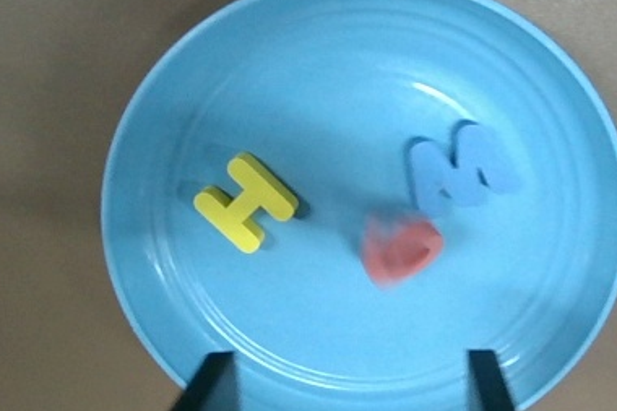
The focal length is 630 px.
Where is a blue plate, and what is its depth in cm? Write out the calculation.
Position in the image: (322, 72)
Edges: (152, 68), (581, 354)
Span in pixels = sqrt((581 - 152)^2 + (354 - 68)^2) = 516 px
Actual span: about 19.4 cm
Depth = focal length * actual span / span in pixels = 630 * 19.4 / 516 = 23.7 cm
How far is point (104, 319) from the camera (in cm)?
26.9
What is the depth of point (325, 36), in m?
0.23
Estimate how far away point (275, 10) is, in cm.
21.4
